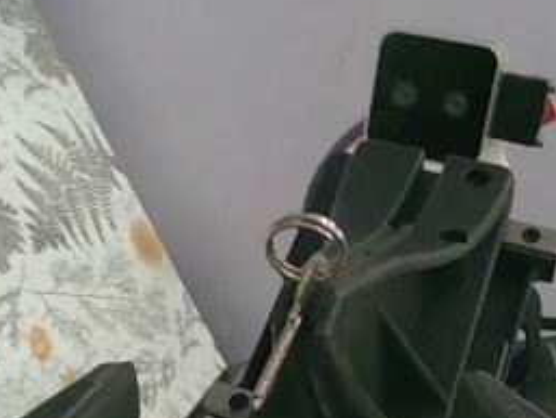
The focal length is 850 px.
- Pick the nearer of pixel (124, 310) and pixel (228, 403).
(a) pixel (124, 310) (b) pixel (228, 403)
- b
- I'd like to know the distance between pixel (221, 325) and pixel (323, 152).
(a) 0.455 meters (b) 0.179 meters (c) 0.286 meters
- b
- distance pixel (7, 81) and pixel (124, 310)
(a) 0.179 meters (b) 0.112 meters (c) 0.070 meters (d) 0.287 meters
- a
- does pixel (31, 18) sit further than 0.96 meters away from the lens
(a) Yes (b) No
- b
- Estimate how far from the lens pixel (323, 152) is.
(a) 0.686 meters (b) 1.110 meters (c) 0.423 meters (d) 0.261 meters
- a
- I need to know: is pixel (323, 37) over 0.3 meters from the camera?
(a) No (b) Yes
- b
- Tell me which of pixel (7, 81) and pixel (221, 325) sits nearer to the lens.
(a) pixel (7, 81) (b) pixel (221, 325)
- a
